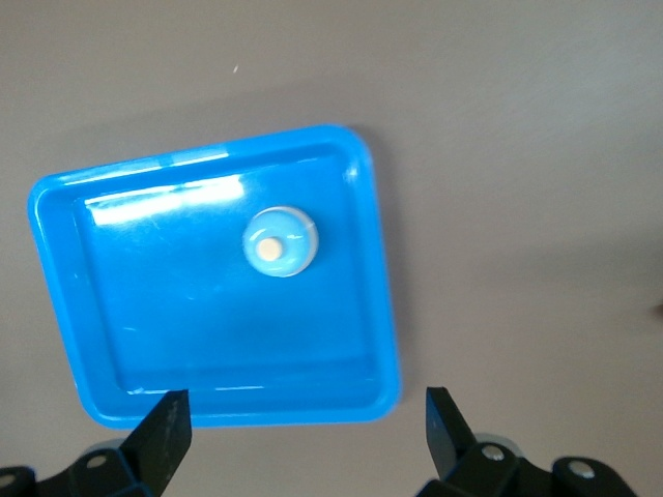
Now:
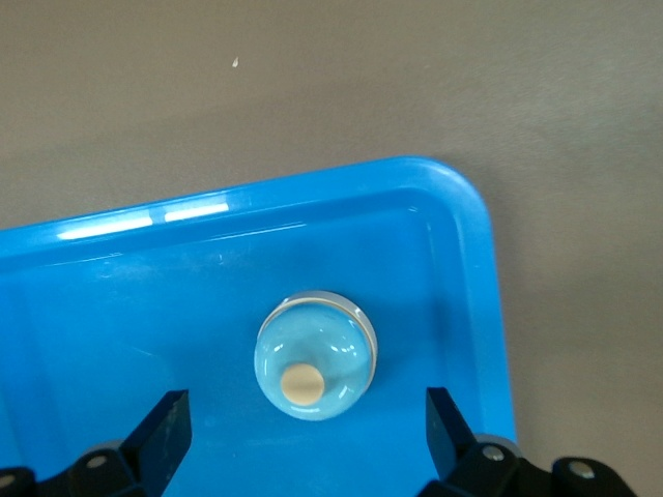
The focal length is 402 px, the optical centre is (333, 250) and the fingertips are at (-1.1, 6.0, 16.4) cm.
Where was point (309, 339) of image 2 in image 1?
[274, 228]
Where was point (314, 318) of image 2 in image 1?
[277, 218]
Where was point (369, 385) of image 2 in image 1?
[311, 260]
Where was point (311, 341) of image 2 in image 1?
[275, 227]
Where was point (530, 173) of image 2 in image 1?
[401, 136]
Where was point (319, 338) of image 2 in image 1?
[280, 228]
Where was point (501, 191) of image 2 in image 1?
[384, 146]
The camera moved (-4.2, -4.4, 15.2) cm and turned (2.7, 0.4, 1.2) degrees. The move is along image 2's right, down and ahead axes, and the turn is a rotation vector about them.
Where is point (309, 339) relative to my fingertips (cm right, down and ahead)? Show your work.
In image 1: (274, 228)
Lens distortion: small
Corrected for the turn = (274, 228) rotated by (-2.7, -0.4, -1.2) degrees = (271, 248)
Shift in y = 248 - 339 = -91 px
Pixels from centre = 248 - 250 = -2 px
Depth = (focal length * move down - pixels from centre * move ahead) / shift = (402 * (-4.4) - (-2) * 15.2) / (-91) = (-1768.8 - (-30.4)) / (-91) = -1738.4 / (-91) = 19.1 cm
Right of the camera = (x - centre x) * depth / focal length = (309 - 333) * 19.1 / 402 = -1.1 cm
Down from the camera = (y - centre y) * depth / focal length = (339 - 250) * 19.1 / 402 = 4.2 cm
Offset = (right, down, depth) - fingertips = (-1.1, 4.2, 19.1) - (-1.1, 6.0, 16.4) = (0.0, -1.8, 2.7) cm
Would the fingertips close on that exact spot? no
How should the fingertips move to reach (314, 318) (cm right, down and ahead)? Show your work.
In image 1: (277, 218)
Lens distortion: small
Corrected for the turn = (277, 218) rotated by (-2.7, -0.4, -1.2) degrees = (274, 238)
Shift in y = 238 - 318 = -80 px
Pixels from centre = 238 - 250 = -12 px
Depth = (focal length * move down - pixels from centre * move ahead) / shift = (402 * (-4.4) - (-12) * 15.2) / (-80) = (-1768.8 - (-182.4)) / (-80) = -1586.4 / (-80) = 19.8 cm
Right of the camera = (x - centre x) * depth / focal length = (314 - 333) * 19.8 / 402 = -0.9 cm
Down from the camera = (y - centre y) * depth / focal length = (318 - 250) * 19.8 / 402 = 3.3 cm
Offset = (right, down, depth) - fingertips = (-0.9, 3.3, 19.8) - (-1.1, 6.0, 16.4) = (0.2, -2.7, 3.4) cm
Would the fingertips close on that exact spot? no
